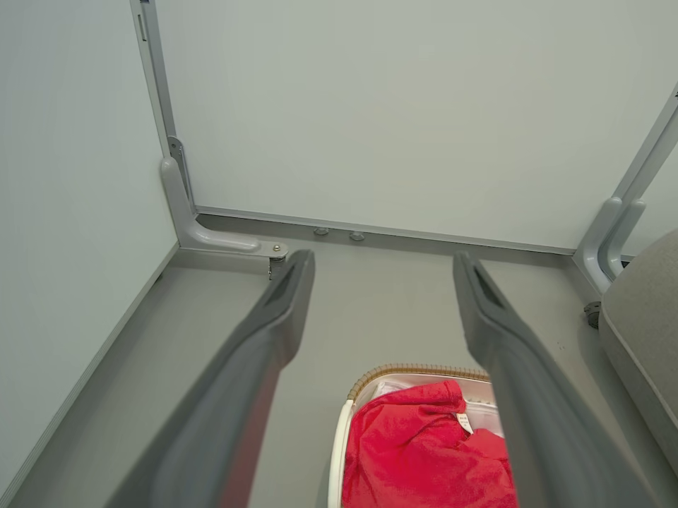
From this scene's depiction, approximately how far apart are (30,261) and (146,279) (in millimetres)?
236

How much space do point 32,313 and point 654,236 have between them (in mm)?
1199

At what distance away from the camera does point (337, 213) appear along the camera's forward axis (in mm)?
801

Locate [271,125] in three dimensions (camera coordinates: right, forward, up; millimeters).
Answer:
(-131, 684, 253)

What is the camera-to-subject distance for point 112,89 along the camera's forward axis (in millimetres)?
462

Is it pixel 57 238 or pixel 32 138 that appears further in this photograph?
pixel 57 238

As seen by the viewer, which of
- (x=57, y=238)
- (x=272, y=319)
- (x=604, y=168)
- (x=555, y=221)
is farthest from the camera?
(x=555, y=221)

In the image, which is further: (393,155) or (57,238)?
(393,155)

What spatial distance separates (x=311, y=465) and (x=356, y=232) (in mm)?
539

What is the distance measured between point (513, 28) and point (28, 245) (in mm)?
748

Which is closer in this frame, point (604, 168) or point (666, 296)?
point (666, 296)

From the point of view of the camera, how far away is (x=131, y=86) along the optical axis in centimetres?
49.8

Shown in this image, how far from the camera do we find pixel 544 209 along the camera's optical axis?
75.6 cm

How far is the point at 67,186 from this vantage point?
0.416 meters

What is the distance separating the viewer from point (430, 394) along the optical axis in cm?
43.0

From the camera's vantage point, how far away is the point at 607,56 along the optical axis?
0.554 m

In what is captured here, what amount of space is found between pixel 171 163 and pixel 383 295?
47.9cm

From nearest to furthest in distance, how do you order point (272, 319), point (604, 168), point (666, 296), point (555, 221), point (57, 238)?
point (272, 319) → point (57, 238) → point (666, 296) → point (604, 168) → point (555, 221)

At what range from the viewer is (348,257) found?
0.846 m

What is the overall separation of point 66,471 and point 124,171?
414mm

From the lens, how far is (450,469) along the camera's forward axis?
1.162 feet

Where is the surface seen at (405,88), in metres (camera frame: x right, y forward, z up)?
(0.124, 0.621, 0.310)

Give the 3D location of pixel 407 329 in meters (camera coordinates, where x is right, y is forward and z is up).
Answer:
(0.141, 0.688, -0.152)
